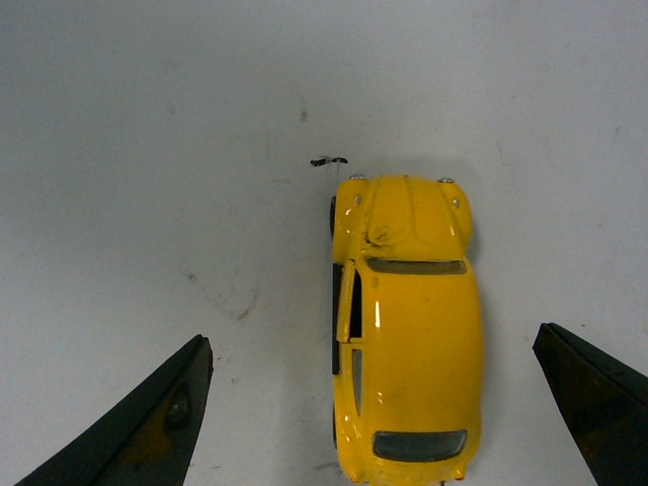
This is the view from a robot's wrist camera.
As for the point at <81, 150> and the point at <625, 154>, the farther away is the point at <625, 154>.
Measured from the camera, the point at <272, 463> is thirteen centimetres away.
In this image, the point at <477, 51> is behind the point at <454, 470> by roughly seven centimetres.
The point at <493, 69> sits eighteen centimetres from the camera.
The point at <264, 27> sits sixteen centimetres from the camera.
